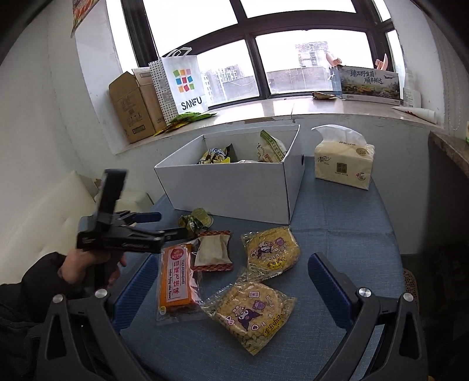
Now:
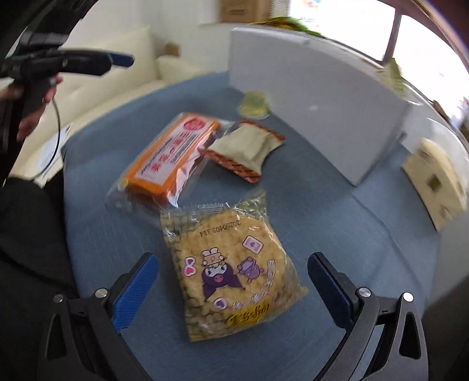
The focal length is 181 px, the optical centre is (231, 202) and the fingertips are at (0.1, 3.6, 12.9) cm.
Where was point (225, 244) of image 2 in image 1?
[240, 302]
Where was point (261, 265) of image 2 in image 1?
[263, 300]
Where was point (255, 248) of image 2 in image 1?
[256, 295]
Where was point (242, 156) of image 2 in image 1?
[216, 259]
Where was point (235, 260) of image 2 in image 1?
[249, 305]
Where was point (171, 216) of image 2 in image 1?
[207, 304]
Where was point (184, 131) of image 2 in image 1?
[174, 261]
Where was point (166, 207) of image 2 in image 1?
[198, 306]
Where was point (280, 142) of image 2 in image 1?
[228, 235]
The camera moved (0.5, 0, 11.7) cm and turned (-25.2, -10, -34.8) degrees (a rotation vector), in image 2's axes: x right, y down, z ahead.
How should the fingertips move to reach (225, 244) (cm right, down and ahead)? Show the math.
In image 1: (240, 302)
Lens distortion: too large to triangulate
Depth by eye ≈ 12.5 cm
Right of the camera = (x − centre x) × depth ÷ focal length = (225 − 231) × 12.5 ÷ 181 = -0.4 cm
Down from the camera = (y − centre y) × depth ÷ focal length = (244 − 202) × 12.5 ÷ 181 = 2.9 cm
From the fingertips = (right, down, depth) − fingertips = (-0.4, 2.9, 12.5) − (0.1, 3.6, 12.9) = (-0.5, -0.7, -0.4) cm
Between the fingers? yes
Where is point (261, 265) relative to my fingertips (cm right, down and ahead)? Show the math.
In image 1: (263, 300)
Lens distortion: too large to triangulate
Depth by eye ≈ 11.8 cm
Right of the camera ≈ 2.1 cm
Down from the camera ≈ 4.3 cm
From the fingertips = (right, down, depth) − fingertips = (2.1, 4.3, 11.8) − (0.1, 3.6, 12.9) = (2.0, 0.7, -1.1) cm
Between the fingers? yes
